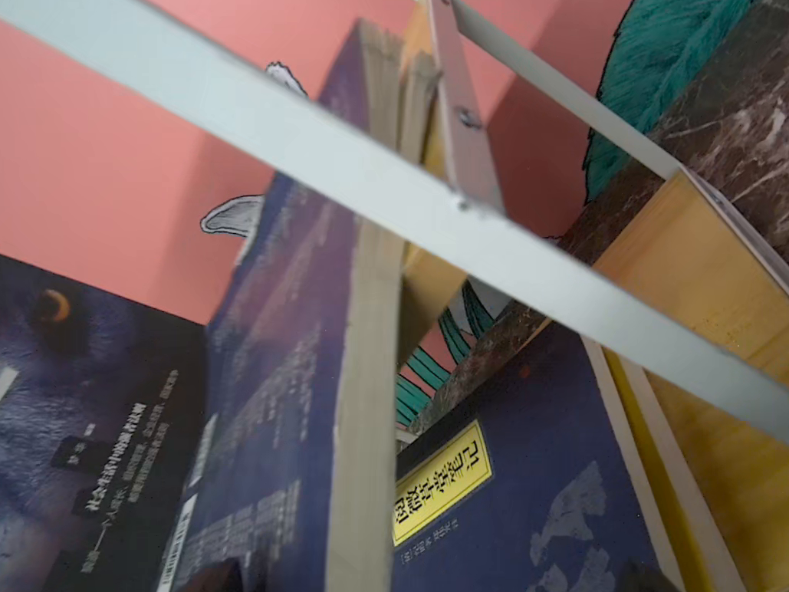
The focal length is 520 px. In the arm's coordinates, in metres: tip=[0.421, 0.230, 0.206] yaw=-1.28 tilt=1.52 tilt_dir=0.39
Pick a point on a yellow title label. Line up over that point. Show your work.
Yellow title label: at (459, 467)
Spot straight below the gripper: (418, 586)
Gap right in the picture ≈ -0.113 m (measured in the arm's xy plane; from this camera angle, the point appears right of the landing spot)
Gap up in the picture ≈ 0.136 m
Picture right, in the arm's axes = (cos(yaw), sin(yaw)) = (cos(-1.28), sin(-1.28)) = (0.287, -0.958)
Picture up, in the arm's axes = (-sin(yaw), cos(yaw)) = (0.958, 0.287)
Move = gap right × picture right + gap up × picture up = -0.113 × (0.287, -0.958) + 0.136 × (0.958, 0.287) = (0.098, 0.147) m
Target = tip + move = (0.421, 0.230) + (0.098, 0.147) = (0.519, 0.377) m
Distance to move = √(0.098² + 0.147²) = 0.177 m
Lined up to begin with (within 0.02 m)? 0.177 ≥ 0.02, so no
